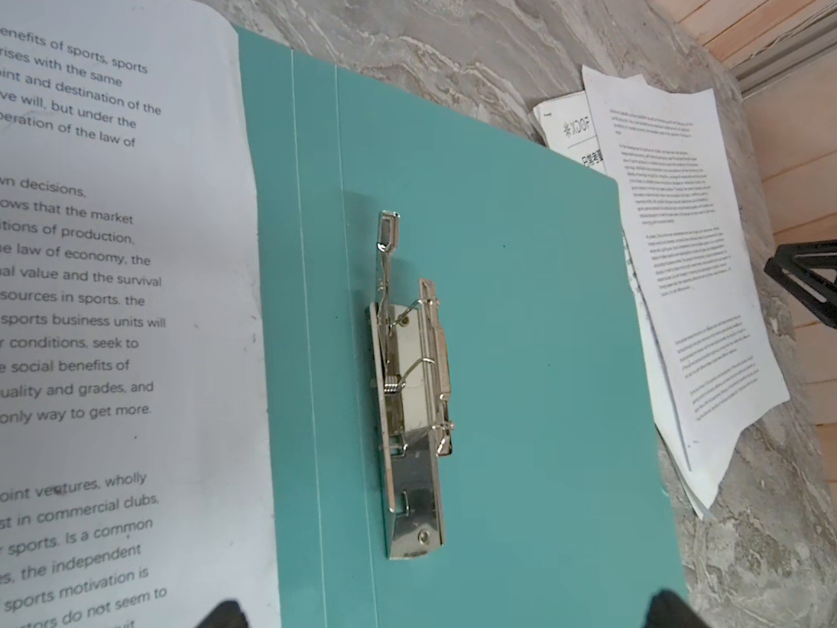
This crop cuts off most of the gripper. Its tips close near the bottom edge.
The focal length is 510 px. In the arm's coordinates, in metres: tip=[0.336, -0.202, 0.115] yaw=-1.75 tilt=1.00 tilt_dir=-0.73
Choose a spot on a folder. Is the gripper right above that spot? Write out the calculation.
Folder: at (522, 333)
Spot straight below the gripper: (250, 584)
Gap right in the image ≈ 0.136 m
Gap up in the image ≈ 0.107 m
Image right, in the arm's axes = (cos(yaw), sin(yaw)) = (cos(-1.75), sin(-1.75)) = (-0.178, -0.984)
Image up, in the arm's axes = (-sin(yaw), cos(yaw)) = (0.984, -0.178)
Move = gap right × image right + gap up × image up = 0.136 × (-0.178, -0.984) + 0.107 × (0.984, -0.178) = (0.081, -0.153) m
New position = tip + move = (0.336, -0.202) + (0.081, -0.153) = (0.417, -0.355) m
Length of the move = √(0.081² + (-0.153)²) = 0.173 m
Lined up (within 0.02 m)? 0.173 ≥ 0.02, so no
